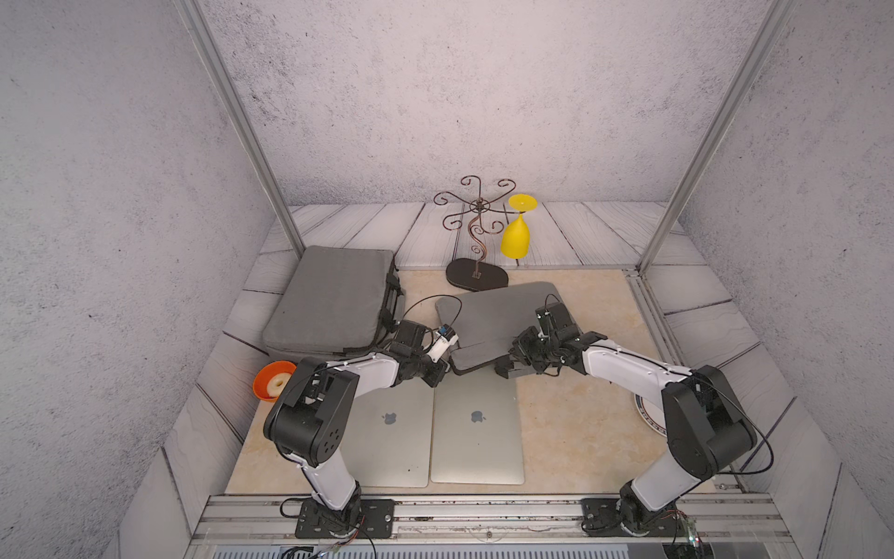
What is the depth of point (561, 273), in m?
1.225
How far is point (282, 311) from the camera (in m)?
1.000
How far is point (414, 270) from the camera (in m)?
1.239
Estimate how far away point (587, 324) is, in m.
1.079
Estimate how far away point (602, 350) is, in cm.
62.0
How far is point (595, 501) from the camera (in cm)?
76.6
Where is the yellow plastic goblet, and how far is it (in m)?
(515, 234), 0.979 m
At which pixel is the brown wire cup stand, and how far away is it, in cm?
(477, 273), 118.0 cm
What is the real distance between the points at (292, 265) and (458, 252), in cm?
54.7
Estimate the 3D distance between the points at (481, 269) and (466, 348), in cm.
35.2
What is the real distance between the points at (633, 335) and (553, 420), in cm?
38.1
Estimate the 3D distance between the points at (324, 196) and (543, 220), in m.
0.684
